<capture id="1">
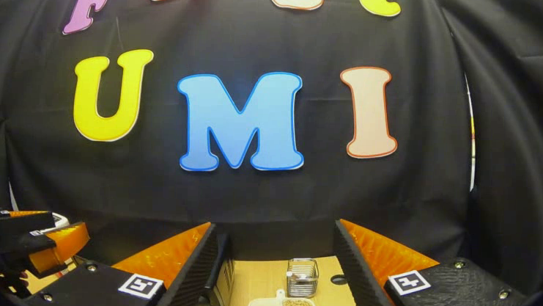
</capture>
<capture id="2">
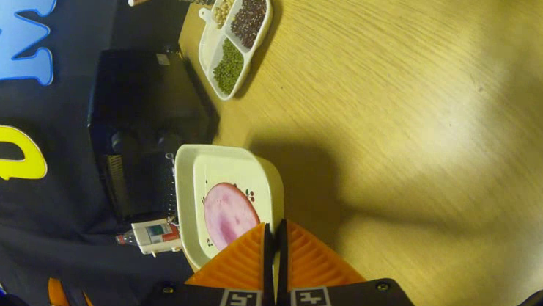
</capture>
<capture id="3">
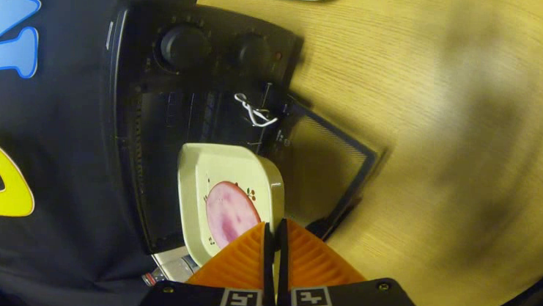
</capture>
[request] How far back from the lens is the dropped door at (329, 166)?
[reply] 210mm.
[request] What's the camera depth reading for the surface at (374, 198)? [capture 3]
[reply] 226mm.
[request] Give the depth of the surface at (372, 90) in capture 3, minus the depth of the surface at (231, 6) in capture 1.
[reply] -371mm.
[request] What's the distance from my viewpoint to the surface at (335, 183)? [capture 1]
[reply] 660mm.
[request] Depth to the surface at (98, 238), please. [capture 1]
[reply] 618mm.
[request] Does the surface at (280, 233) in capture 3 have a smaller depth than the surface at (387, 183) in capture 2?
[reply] Yes.
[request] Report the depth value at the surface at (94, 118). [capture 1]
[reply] 581mm.
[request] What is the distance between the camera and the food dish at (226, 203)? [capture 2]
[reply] 201mm.
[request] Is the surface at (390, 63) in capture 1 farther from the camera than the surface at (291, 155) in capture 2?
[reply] Yes.
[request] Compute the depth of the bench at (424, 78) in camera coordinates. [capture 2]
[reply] 117mm.
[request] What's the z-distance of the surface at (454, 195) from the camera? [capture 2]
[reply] 113mm.
